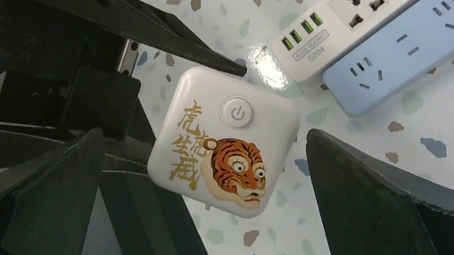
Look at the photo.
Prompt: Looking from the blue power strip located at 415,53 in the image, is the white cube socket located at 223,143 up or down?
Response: down

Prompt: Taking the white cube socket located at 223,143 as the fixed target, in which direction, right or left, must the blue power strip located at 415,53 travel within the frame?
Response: left

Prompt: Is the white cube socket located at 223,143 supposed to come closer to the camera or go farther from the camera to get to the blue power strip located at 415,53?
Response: farther

